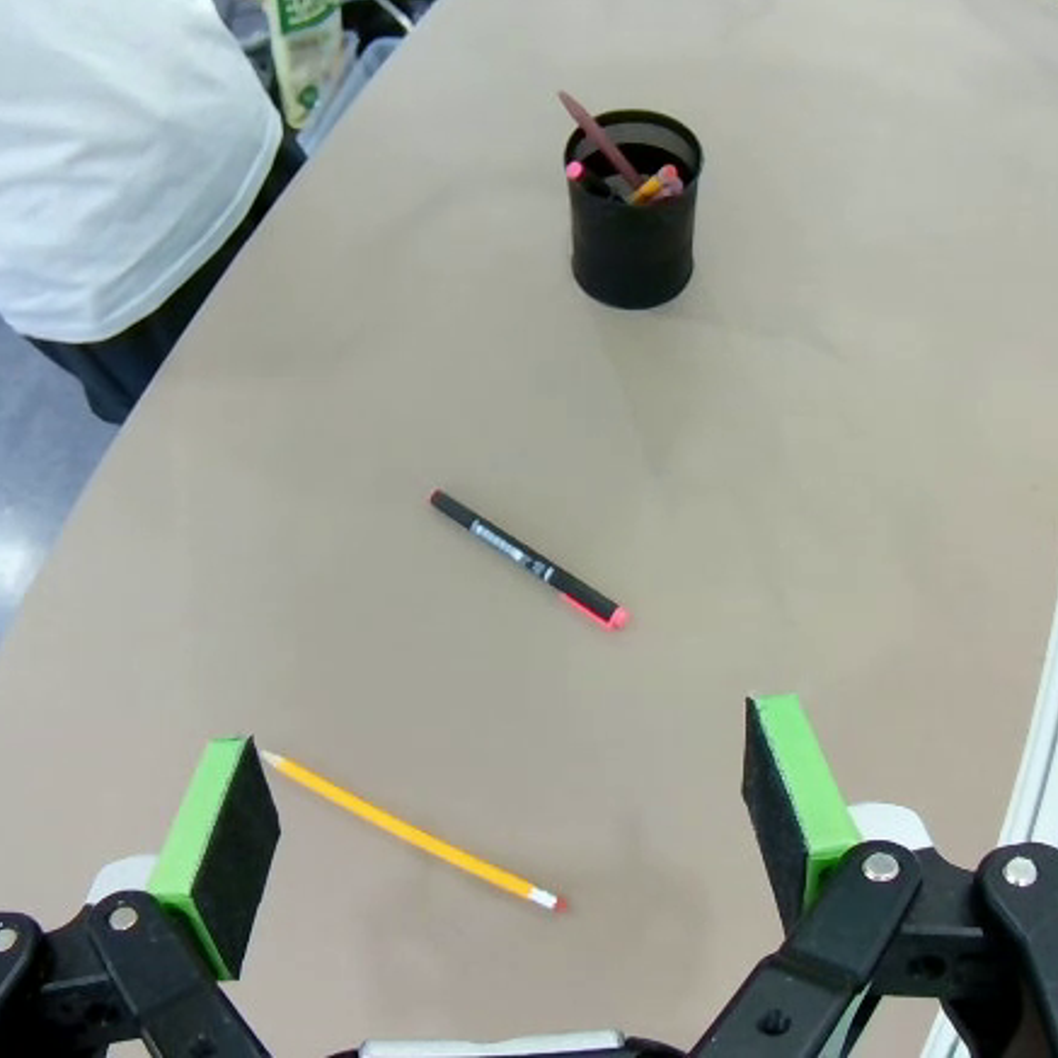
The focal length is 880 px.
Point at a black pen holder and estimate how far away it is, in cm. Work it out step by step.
Position in the image: (635, 216)
Endpoints: (572, 209), (693, 209)
Size in the image = 693 − 572 = 121 px
Real size ≈ 7.2 cm
Distance from the camera = focal length × real size / size in the image = 880 × 7.2 / 121 = 52.4 cm
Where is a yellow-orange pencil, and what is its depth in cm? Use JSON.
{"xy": [412, 834], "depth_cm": 43.5}
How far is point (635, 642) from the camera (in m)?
0.471
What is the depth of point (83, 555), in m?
0.537
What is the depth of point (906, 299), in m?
0.540
